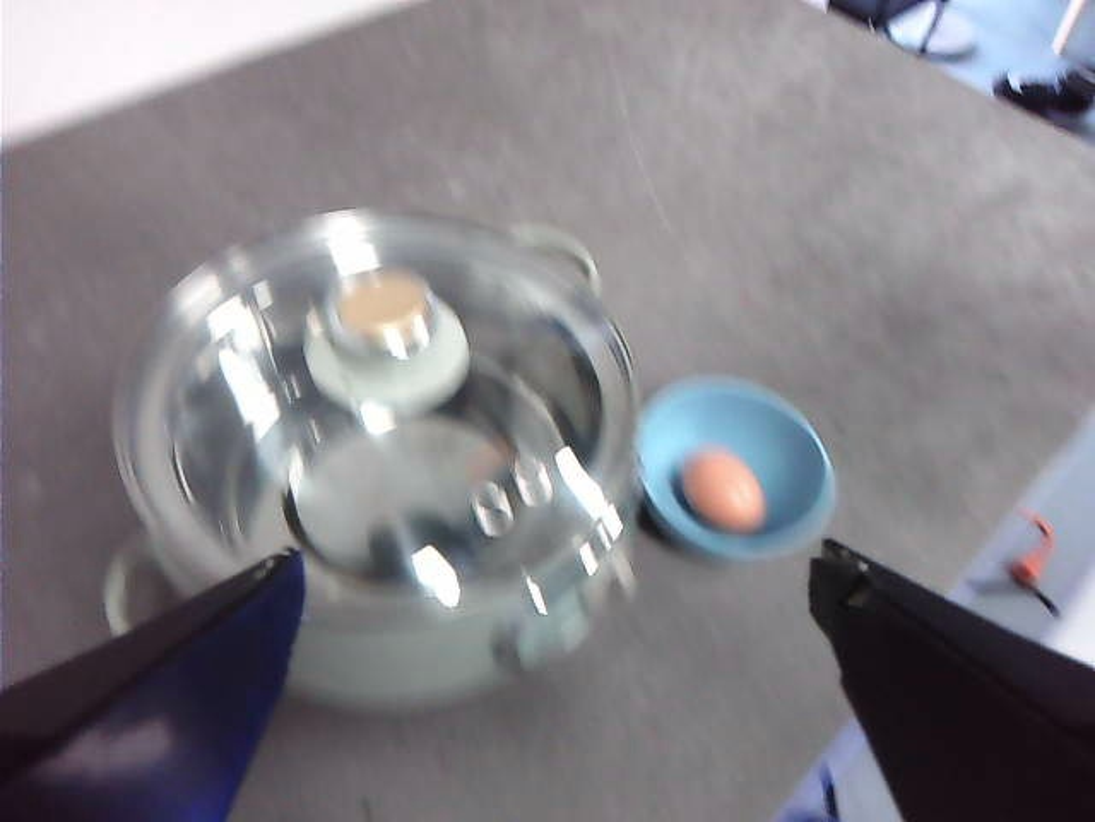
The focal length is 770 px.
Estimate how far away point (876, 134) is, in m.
0.765
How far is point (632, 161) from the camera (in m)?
0.711
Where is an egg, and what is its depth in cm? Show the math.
Pixel: (724, 490)
Opposite edges: (689, 458), (759, 528)
Size in the image = sqrt((759 - 689)^2 + (528 - 458)^2) = 99 px
Real size: about 6.1 cm
Distance from the camera = focal length * real size / size in the image = 770 * 6.1 / 99 = 47.4 cm
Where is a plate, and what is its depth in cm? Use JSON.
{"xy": [762, 526], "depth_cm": 47.3}
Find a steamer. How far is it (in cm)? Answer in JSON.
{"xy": [377, 632], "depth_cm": 31.0}
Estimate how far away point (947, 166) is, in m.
0.744
